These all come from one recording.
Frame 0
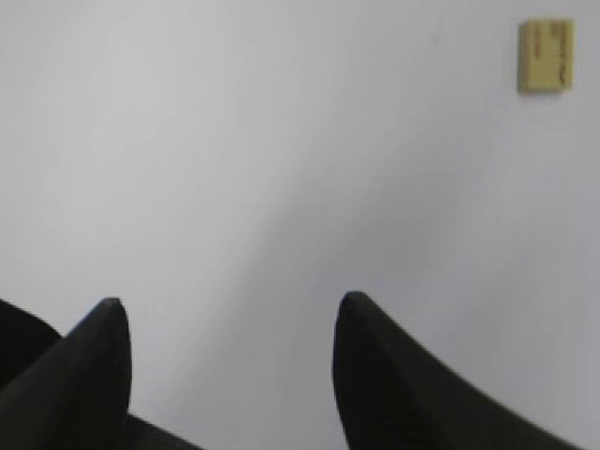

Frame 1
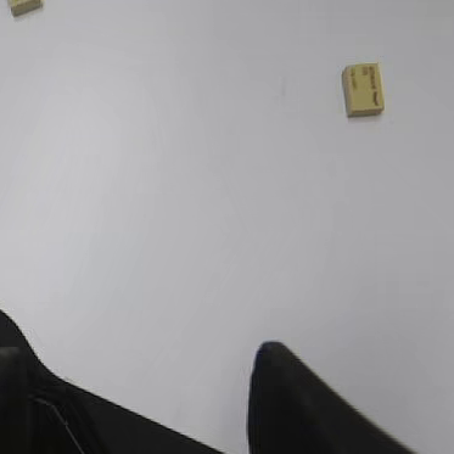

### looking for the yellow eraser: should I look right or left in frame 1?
right

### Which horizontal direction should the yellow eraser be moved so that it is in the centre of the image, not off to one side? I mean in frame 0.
left

